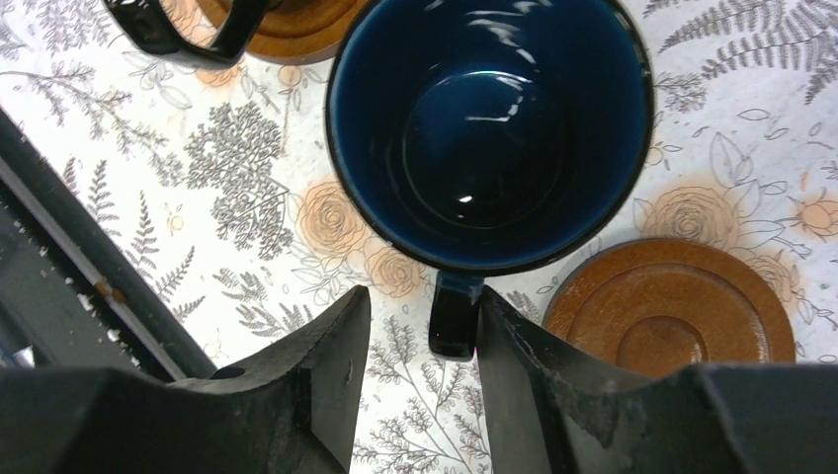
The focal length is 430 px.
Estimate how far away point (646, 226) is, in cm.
20.1
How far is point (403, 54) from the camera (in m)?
0.14
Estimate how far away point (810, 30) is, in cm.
18.6
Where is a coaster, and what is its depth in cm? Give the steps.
Position in the image: (661, 306)
Edge pixels: (544, 321), (775, 294)
Apparent span = √((775 - 544)² + (321 - 294)²) = 233 px
Real span ≈ 10.0 cm
Distance from the camera = focal length · real span / apparent span = 430 · 10.0 / 233 = 18.5 cm
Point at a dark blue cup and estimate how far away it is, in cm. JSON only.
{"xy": [490, 98], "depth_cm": 15.9}
